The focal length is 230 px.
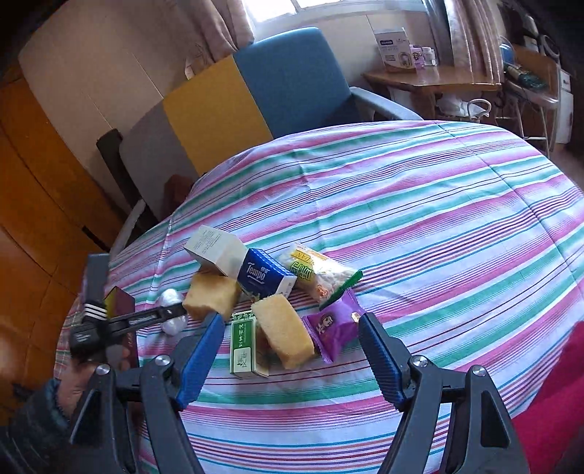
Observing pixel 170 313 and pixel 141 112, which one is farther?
pixel 141 112

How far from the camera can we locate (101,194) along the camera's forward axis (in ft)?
3.63

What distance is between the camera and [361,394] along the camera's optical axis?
15.1 centimetres

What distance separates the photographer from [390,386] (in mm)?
68

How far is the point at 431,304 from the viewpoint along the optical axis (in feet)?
0.56

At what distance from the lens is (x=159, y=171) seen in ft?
2.92

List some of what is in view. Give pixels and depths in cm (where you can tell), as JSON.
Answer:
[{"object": "cake", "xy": [283, 330], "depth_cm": 16.9}, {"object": "wooden desk", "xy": [438, 80]}, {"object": "green carton", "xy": [244, 343], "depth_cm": 20.2}, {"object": "yellow-green snack bag", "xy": [318, 274], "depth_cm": 22.1}, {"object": "purple snack packet", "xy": [334, 328], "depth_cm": 17.3}]

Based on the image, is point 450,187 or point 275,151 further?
point 275,151

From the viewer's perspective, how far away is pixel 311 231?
29.3 cm

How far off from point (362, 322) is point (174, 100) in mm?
1018

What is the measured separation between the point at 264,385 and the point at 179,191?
903 millimetres

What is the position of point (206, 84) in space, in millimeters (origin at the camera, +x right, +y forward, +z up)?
(-324, 660, 639)

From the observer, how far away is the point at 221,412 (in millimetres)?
183

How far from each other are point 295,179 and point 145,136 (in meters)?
0.88

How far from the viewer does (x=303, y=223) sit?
0.31 meters

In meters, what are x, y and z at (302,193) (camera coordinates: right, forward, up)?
(0.021, 0.352, 0.088)

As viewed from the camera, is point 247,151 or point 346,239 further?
point 247,151

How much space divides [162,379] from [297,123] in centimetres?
86.7
